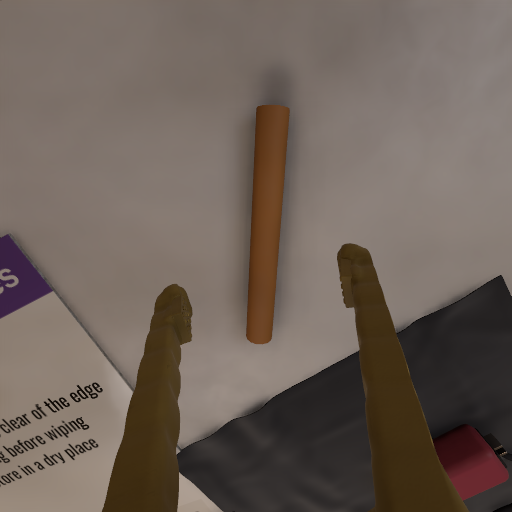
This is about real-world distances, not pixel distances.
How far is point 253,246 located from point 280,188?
58 mm

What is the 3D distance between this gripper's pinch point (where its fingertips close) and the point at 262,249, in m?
0.075

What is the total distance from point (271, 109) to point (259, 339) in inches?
8.31

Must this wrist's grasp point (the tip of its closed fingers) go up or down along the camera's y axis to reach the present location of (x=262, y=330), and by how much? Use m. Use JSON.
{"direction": "down", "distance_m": 0.059}

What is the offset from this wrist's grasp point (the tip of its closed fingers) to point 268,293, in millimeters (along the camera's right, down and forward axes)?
(8, 20, 86)

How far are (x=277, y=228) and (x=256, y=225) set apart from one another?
2.0 cm

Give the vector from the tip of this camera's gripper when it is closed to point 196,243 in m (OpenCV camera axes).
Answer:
(-0.065, -0.029, 0.099)

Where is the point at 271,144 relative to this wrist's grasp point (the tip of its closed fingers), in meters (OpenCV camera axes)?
(0.009, -0.108, 0.045)

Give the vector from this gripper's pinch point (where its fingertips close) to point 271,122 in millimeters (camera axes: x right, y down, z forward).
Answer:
(8, -123, 40)

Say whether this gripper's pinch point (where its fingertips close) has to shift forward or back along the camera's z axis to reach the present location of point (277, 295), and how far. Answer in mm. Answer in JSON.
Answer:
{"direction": "forward", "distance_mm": 115}

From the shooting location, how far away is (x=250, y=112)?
23.6 cm

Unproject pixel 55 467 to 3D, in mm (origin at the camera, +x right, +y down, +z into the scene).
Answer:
(-273, 288, 362)

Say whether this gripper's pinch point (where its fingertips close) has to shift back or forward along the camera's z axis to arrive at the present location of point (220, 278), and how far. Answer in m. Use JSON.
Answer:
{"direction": "forward", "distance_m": 0.110}

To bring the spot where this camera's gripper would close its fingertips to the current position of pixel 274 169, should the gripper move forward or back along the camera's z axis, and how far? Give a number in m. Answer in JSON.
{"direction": "forward", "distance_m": 0.051}

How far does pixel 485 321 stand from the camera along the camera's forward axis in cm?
29.4

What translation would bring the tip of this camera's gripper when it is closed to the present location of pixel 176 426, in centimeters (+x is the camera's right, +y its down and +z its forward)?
(-2.9, 3.7, -8.9)

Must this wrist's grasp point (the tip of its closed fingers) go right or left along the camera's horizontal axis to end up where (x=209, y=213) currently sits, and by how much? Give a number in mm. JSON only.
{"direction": "left", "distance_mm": 50}

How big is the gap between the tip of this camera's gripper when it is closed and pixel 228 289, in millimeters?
120

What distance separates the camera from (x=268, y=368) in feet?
1.037

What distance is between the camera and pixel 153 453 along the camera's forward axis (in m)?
0.066
